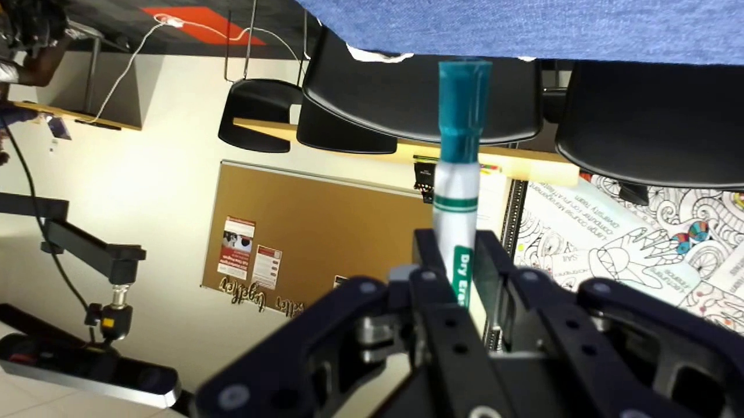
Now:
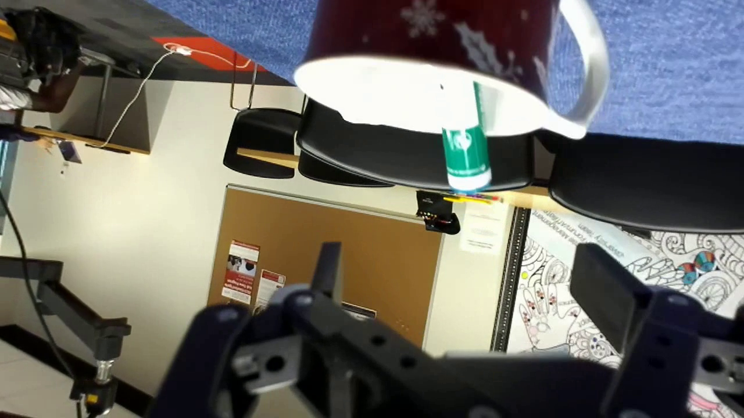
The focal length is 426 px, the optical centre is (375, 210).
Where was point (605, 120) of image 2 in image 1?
[628, 41]
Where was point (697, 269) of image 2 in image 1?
[691, 239]
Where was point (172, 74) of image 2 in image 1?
[162, 49]
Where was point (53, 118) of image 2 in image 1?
[39, 92]
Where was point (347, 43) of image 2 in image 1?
out of view
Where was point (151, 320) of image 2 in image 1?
[147, 297]
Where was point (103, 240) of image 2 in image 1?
[95, 217]
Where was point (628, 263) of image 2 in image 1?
[624, 234]
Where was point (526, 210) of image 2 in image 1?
[523, 182]
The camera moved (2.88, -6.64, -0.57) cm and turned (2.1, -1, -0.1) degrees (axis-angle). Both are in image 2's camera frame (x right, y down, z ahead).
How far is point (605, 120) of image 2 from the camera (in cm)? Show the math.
Same point in image 1: (628, 41)
Lens distortion: small
Corrected for the turn = (628, 41) rotated by (-2.1, 1, 0.1) degrees = (635, 58)
Disparity in y = 58 - 120 = -62 px
Pixels from centre = 58 - 210 = -152 px
Depth = (focal length * move down - pixels from centre * move ahead) / disparity = (426 * (-6.64) - (-152) * (-0.57)) / (-62) = (-2828.64 - 86.64) / (-62) = -2915.28 / (-62) = 47.0 cm
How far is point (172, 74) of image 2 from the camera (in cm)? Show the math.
Same point in image 1: (162, 49)
Lens distortion: small
Corrected for the turn = (162, 49) rotated by (-2.1, 1, 0.1) degrees = (174, 68)
Disparity in y = 68 - 74 = -6 px, too small to triangulate
Depth by eye: about 379.2 cm
